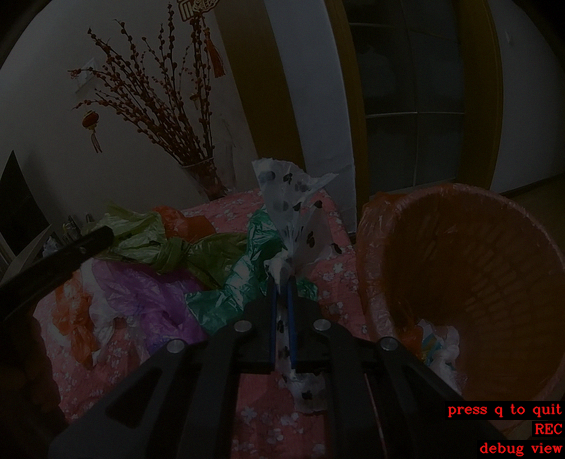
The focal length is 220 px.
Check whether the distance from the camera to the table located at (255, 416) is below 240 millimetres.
yep
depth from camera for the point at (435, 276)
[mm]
278 millimetres
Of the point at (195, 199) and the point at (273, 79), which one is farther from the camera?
the point at (195, 199)
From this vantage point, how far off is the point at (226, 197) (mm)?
341 millimetres
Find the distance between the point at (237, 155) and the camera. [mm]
767 millimetres
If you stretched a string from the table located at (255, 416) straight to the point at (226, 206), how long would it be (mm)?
276 millimetres
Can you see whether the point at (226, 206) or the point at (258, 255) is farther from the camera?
the point at (226, 206)
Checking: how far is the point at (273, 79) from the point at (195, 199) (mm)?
583 millimetres
